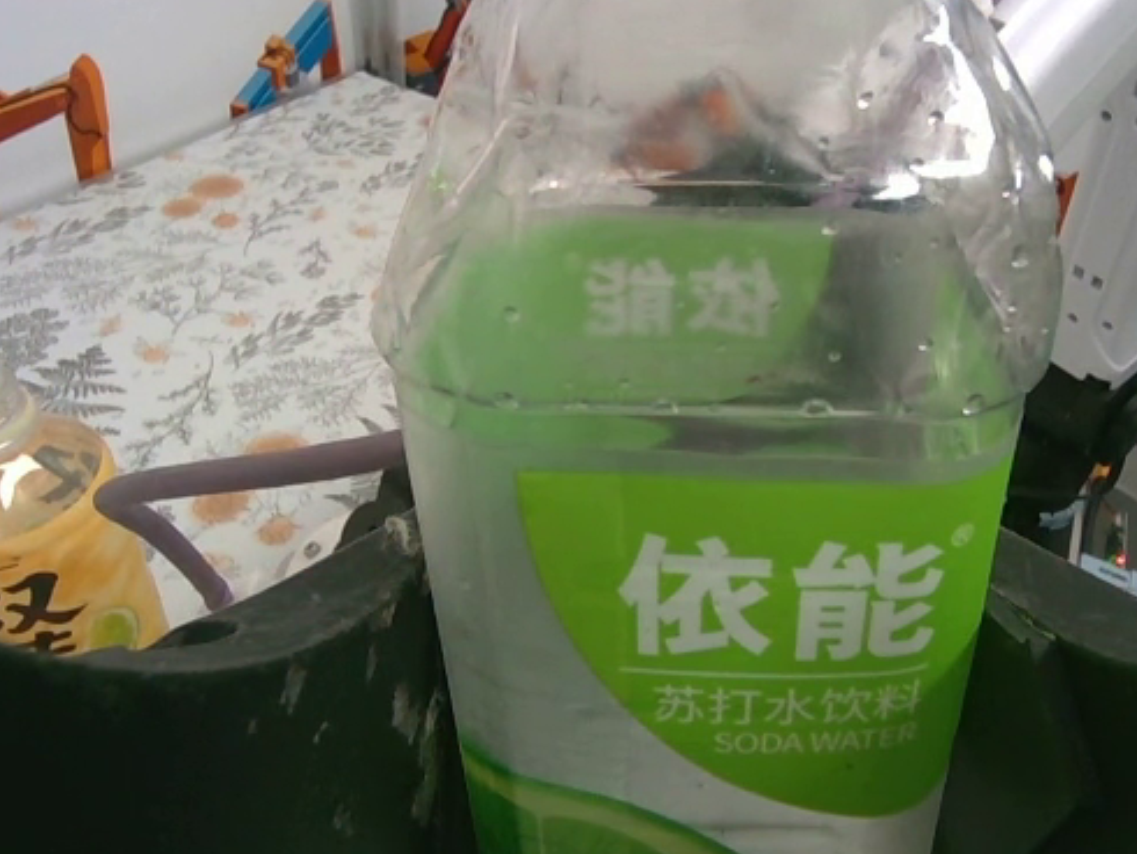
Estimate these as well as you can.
### Vertically in the frame, which direction is the lime-green label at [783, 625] from the bottle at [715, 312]: down or up?
Down.

### Is the lime-green label narrower than a width of 2cm? Reply YES or NO.
NO.

